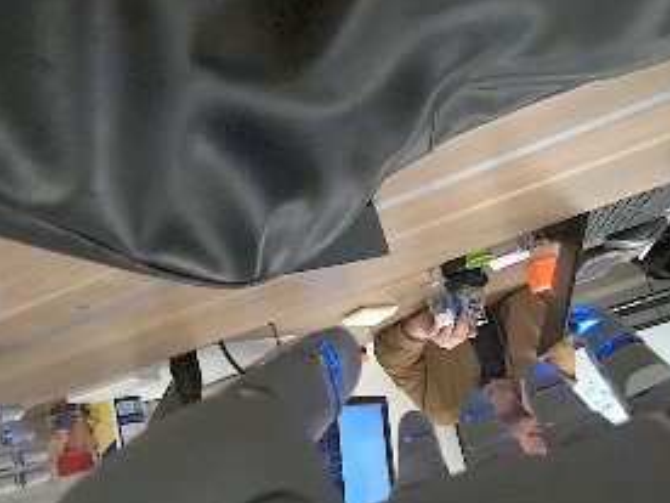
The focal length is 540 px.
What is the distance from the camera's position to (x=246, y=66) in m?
0.200

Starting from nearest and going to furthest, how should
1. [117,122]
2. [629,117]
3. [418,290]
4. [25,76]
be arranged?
[25,76]
[117,122]
[629,117]
[418,290]

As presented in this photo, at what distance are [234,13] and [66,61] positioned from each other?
51mm

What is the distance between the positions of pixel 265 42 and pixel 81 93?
0.198 ft

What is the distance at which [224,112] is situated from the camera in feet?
0.701

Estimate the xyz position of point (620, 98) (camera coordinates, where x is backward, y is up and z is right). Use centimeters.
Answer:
(-44.3, 11.5, 23.8)

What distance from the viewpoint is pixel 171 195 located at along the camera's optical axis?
0.717ft

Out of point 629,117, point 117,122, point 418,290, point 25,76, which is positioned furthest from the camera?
point 418,290

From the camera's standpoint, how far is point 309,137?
241 mm

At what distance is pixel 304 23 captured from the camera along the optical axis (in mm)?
184

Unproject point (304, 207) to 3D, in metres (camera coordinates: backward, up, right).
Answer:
(-0.262, 0.018, -0.013)

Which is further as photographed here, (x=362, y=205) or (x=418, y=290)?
(x=418, y=290)

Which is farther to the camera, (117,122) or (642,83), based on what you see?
(642,83)

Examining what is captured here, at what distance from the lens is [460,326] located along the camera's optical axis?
111.9cm

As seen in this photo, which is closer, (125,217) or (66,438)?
(125,217)

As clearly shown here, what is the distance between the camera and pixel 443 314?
104.6 centimetres

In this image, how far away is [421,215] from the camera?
572mm

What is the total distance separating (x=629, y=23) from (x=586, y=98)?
212mm

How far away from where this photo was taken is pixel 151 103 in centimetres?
18.9

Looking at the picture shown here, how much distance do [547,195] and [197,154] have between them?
49.5cm

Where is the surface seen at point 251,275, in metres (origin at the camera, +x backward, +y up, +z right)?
(-0.277, -0.013, -0.041)

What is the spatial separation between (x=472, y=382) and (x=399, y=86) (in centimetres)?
135.8
